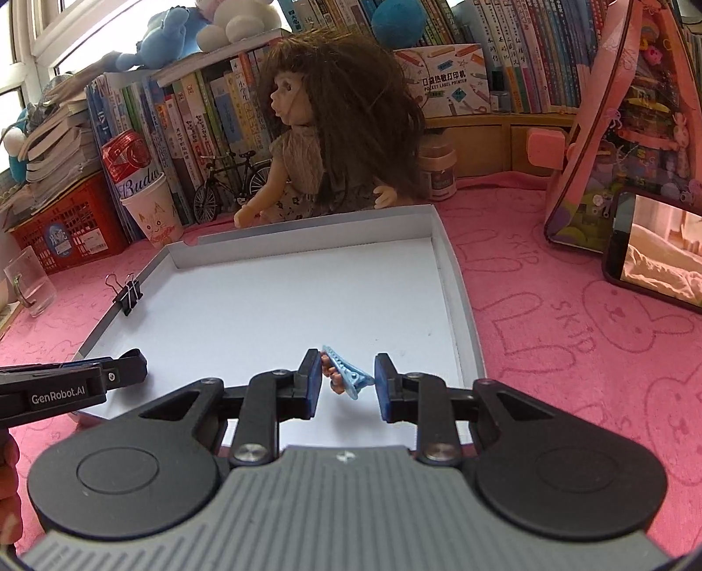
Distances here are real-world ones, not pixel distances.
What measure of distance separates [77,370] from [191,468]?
13.4 centimetres

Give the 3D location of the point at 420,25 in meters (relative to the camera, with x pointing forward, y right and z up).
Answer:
(0.318, 0.094, 0.324)

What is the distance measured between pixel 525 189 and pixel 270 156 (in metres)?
0.35

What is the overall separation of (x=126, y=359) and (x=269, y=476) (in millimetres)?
189

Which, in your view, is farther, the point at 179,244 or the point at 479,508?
the point at 179,244

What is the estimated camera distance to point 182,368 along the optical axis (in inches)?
8.89

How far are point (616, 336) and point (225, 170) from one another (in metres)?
0.51

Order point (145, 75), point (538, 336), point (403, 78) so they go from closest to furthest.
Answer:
point (538, 336)
point (403, 78)
point (145, 75)

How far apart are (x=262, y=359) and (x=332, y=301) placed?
72 millimetres

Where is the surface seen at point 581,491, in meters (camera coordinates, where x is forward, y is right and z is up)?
(0.037, 0.041, -0.037)

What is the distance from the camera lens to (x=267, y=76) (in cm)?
31.0

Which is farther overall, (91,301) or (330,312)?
(91,301)

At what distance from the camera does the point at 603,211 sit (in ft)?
0.71

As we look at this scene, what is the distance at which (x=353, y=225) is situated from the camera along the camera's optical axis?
310 mm

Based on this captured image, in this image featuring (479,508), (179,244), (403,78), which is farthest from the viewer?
(179,244)

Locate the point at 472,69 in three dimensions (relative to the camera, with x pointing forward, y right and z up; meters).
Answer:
(0.334, 0.161, 0.268)

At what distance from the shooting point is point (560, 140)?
0.781 ft

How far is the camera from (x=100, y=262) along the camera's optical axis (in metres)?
0.47

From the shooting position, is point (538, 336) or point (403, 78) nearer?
point (538, 336)

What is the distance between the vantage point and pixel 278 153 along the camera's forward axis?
0.36 meters

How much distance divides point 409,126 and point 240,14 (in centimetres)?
32.8

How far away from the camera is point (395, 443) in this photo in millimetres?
156

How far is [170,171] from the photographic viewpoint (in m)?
0.45
